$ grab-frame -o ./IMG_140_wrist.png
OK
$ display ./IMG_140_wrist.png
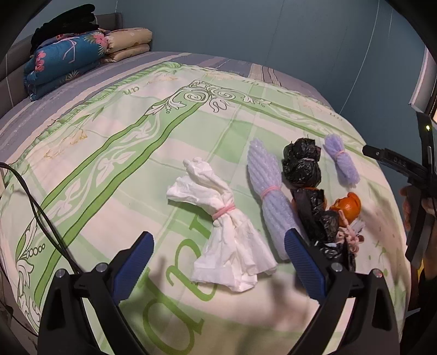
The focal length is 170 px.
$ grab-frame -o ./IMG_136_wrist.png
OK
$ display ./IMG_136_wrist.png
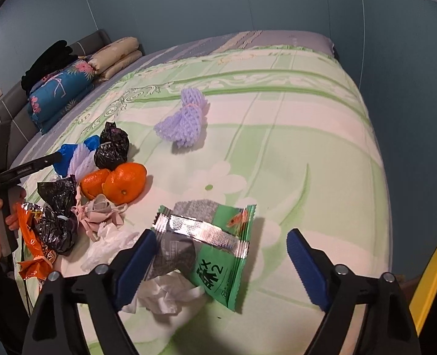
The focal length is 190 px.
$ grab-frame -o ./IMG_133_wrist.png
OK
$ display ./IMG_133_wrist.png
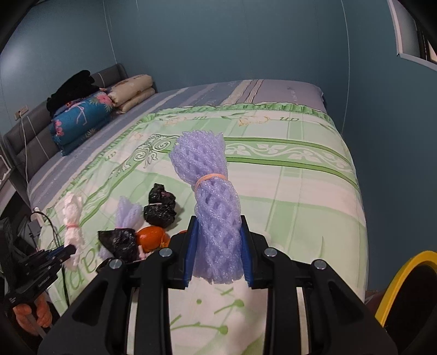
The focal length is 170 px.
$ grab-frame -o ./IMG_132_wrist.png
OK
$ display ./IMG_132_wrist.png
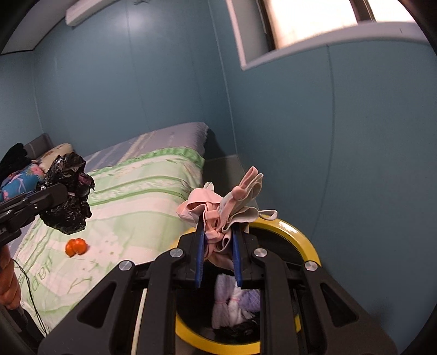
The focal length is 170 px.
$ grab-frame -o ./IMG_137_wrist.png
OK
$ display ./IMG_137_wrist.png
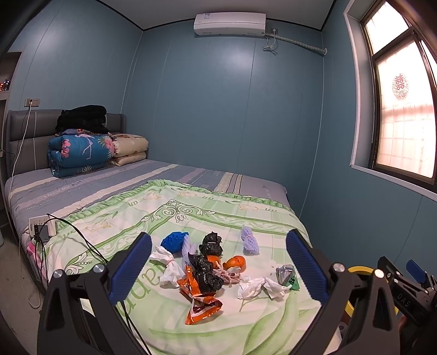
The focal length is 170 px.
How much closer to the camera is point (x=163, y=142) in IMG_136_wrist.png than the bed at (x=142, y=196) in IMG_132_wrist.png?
211 mm
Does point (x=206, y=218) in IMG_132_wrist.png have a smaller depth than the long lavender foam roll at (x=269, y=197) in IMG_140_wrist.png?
yes
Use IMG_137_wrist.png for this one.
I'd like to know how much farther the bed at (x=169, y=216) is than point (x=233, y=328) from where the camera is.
459 mm
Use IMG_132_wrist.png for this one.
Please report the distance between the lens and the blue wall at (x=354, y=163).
192 mm
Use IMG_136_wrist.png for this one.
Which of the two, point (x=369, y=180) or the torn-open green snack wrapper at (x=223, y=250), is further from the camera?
point (x=369, y=180)
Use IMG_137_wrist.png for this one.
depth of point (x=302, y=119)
1578 mm
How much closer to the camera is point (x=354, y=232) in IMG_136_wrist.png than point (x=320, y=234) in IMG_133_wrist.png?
90 mm
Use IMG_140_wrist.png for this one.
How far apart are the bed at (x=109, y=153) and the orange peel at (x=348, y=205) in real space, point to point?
367 mm
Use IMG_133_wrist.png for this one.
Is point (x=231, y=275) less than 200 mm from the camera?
yes
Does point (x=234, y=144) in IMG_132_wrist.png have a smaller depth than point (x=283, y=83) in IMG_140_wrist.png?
no
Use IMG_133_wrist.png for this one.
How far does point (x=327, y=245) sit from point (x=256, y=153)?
265 mm
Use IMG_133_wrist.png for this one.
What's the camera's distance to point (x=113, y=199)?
396 mm
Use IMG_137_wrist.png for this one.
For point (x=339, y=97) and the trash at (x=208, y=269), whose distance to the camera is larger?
point (x=339, y=97)
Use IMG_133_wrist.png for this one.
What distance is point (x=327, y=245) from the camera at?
193 mm
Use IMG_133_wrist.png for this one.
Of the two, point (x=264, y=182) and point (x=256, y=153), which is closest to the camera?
point (x=264, y=182)
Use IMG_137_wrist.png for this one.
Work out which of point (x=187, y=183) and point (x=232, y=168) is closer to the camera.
point (x=187, y=183)
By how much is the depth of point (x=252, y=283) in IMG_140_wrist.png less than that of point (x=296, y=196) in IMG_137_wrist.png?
1668 mm
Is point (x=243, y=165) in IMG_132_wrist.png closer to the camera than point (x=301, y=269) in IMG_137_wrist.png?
no
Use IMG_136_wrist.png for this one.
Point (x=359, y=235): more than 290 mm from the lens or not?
no
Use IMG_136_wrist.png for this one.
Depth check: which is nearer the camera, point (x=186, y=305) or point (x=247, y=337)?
point (x=247, y=337)
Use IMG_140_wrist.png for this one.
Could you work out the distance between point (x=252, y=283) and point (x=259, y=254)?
28 mm
